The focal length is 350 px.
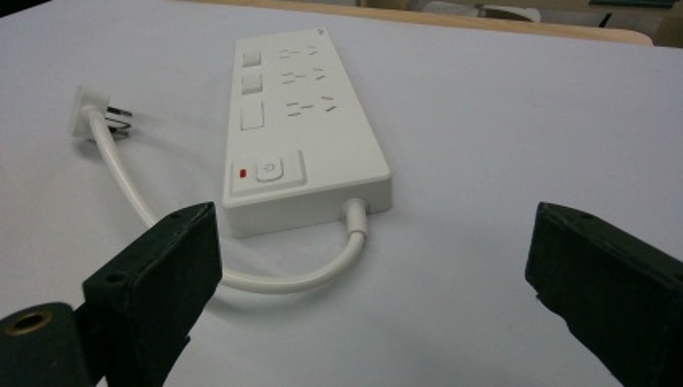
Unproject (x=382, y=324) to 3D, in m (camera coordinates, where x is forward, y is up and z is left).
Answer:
(0.145, -0.055, -0.017)

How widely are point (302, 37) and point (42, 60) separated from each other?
30.0 centimetres

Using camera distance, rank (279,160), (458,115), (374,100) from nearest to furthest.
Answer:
1. (279,160)
2. (458,115)
3. (374,100)

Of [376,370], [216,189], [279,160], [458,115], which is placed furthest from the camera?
[458,115]

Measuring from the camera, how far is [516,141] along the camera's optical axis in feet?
0.736

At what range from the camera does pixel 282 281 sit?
145mm

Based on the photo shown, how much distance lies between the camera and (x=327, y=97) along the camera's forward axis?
23.1 cm

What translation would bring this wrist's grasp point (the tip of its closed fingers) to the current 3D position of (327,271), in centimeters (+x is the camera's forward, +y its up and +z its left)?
(4.0, -2.8, 1.5)

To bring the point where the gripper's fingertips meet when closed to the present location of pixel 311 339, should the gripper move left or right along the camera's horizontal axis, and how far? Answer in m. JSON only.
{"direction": "left", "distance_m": 0.021}

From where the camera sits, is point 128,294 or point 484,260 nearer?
point 128,294

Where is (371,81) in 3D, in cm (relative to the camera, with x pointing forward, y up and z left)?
(29.5, 9.4, -2.6)

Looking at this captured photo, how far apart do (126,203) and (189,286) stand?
0.538 feet

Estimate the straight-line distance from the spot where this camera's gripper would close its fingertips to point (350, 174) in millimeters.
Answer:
66

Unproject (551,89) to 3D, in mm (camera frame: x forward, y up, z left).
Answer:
(266, 79, -161)

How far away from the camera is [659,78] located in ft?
0.874

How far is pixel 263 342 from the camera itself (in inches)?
5.63

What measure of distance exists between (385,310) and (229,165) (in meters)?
0.110

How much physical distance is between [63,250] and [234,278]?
0.112 meters

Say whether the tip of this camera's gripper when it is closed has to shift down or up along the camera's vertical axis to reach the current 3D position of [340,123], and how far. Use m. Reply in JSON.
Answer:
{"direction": "up", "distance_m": 0.048}

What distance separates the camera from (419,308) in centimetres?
14.9

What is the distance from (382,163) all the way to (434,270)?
58 mm

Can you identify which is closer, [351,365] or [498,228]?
[351,365]

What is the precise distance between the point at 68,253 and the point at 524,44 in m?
0.385

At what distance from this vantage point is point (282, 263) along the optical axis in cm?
17.0

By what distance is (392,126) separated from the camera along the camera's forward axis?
246 millimetres

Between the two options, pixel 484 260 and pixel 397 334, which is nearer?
pixel 397 334

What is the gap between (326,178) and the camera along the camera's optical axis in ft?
0.578
